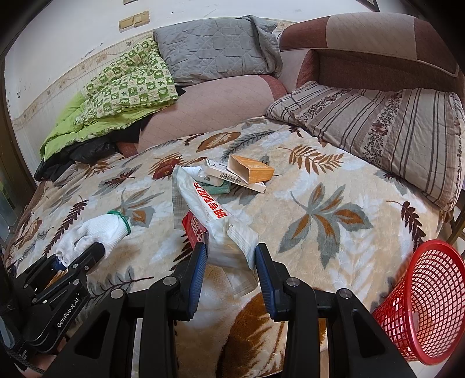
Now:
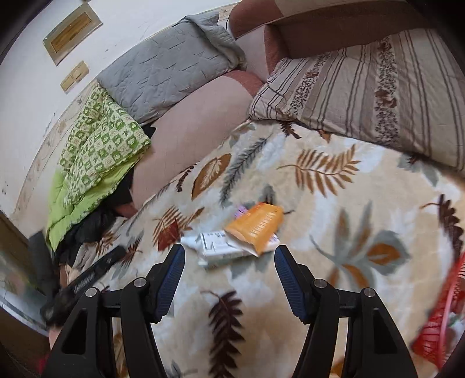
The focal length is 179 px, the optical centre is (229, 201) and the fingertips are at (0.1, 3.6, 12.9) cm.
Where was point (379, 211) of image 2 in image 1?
[351, 192]
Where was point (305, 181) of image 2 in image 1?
[296, 161]
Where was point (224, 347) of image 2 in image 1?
[190, 256]
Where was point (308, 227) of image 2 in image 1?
[291, 187]
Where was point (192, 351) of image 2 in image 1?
[155, 257]
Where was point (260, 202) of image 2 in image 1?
[257, 161]
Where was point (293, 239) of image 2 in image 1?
[276, 191]
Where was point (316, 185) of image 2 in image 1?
[304, 164]
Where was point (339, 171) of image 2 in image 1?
[325, 163]
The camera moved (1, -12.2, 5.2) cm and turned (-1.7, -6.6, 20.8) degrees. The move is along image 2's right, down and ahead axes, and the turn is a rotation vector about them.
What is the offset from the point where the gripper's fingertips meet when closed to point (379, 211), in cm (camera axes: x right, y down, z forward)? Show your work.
In image 1: (351, 192)
Lens distortion: too large to triangulate
Depth ≈ 19.2 cm
Right of the camera ≈ 21.9 cm
Down from the camera ≈ 1.4 cm
Offset = (right, down, depth) - fingertips = (21.9, 1.4, 19.2) - (0.1, 3.6, 12.9) = (21.8, -2.2, 6.3) cm
Is that point where the fingertips would close? no
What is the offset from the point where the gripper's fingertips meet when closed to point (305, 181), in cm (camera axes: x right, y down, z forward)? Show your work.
In image 1: (296, 161)
Lens distortion: too large to triangulate
Depth ≈ 30.7 cm
Right of the camera ≈ 13.9 cm
Down from the camera ≈ -3.7 cm
Offset = (right, down, depth) - fingertips = (13.9, -3.7, 30.7) - (0.1, 3.6, 12.9) = (13.8, -7.3, 17.8) cm
Is that point where the fingertips would close? no
